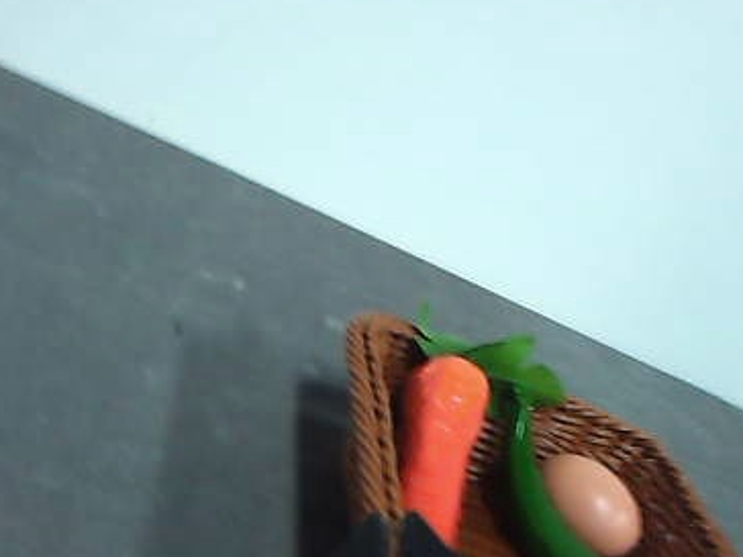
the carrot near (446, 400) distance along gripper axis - 0.272m.
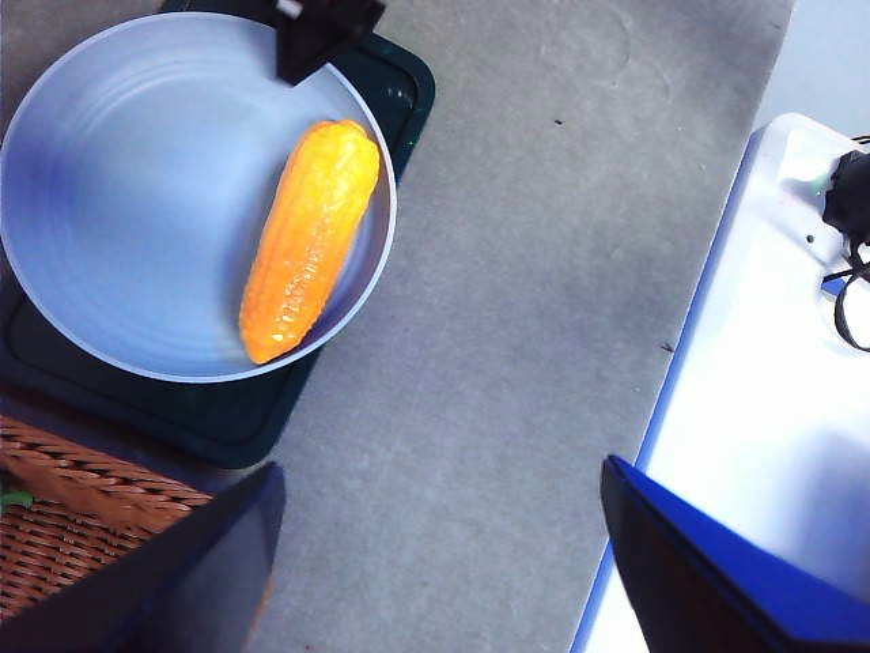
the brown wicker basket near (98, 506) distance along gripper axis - 0.150m.
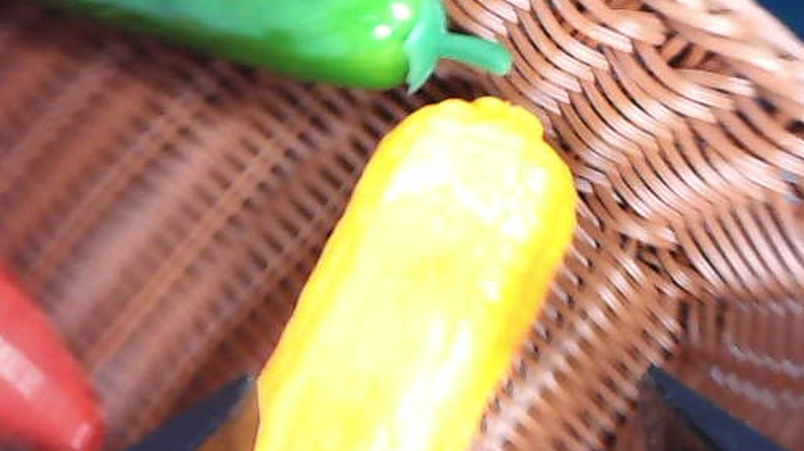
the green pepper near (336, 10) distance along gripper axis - 0.049m.
